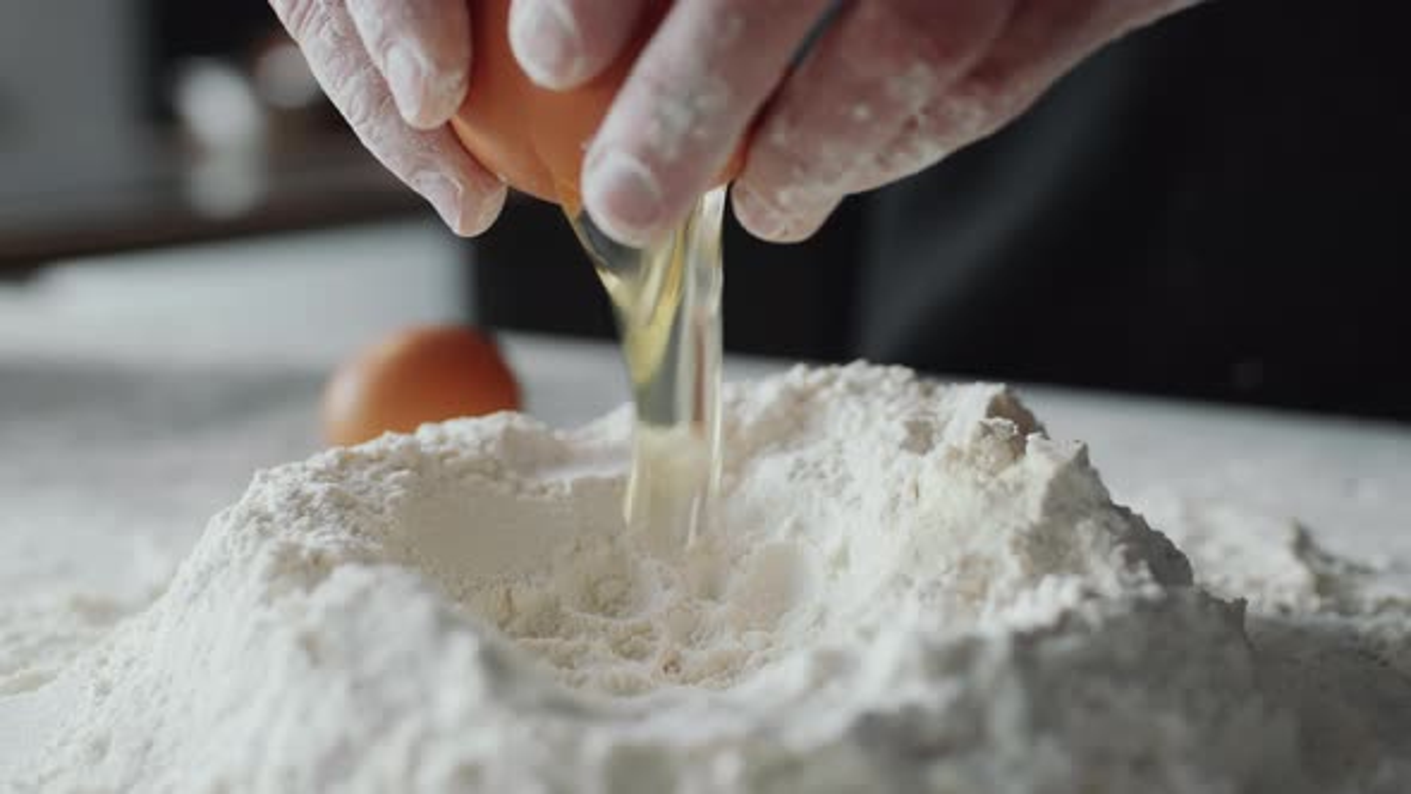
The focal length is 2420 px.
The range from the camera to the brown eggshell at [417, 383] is 63.0 centimetres.
